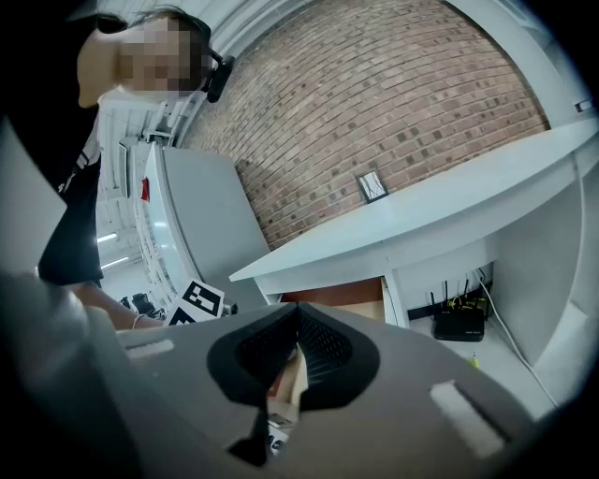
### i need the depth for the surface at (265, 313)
The surface at (265, 313) sits about 8.7 cm away.

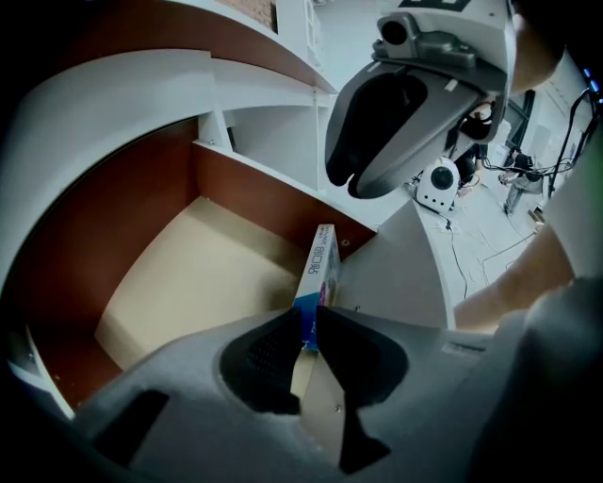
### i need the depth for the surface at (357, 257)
The surface at (357, 257) sits about 19.1 cm away.

